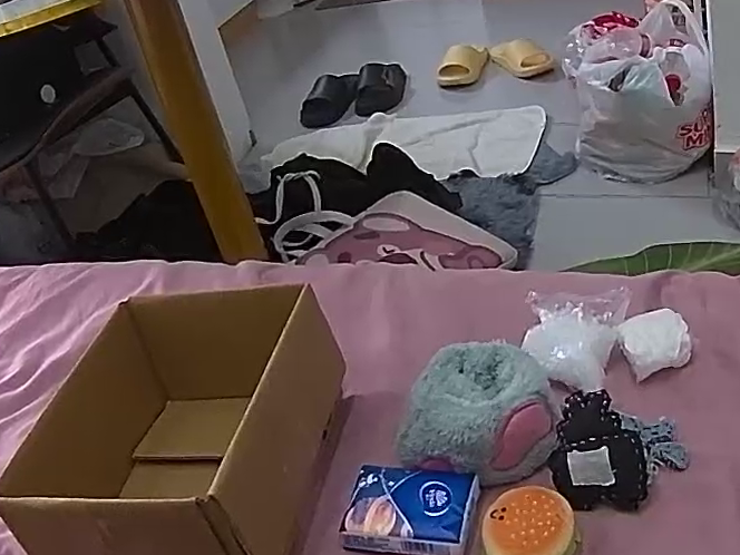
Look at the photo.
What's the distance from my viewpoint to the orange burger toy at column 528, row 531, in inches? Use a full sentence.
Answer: From where the picture was taken, the orange burger toy at column 528, row 531 is about 16.3 inches away.
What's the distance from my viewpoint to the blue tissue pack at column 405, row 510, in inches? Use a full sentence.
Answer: From where the picture was taken, the blue tissue pack at column 405, row 510 is about 17.7 inches away.
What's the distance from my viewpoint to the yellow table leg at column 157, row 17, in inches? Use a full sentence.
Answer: From where the picture was taken, the yellow table leg at column 157, row 17 is about 40.1 inches away.
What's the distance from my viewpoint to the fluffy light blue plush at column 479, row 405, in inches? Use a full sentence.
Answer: From where the picture was taken, the fluffy light blue plush at column 479, row 405 is about 17.8 inches away.
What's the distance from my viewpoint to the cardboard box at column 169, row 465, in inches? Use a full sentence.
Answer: From where the picture was taken, the cardboard box at column 169, row 465 is about 21.4 inches away.
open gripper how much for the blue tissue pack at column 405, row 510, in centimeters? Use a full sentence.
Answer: For the blue tissue pack at column 405, row 510, the width is 7.0 centimeters.
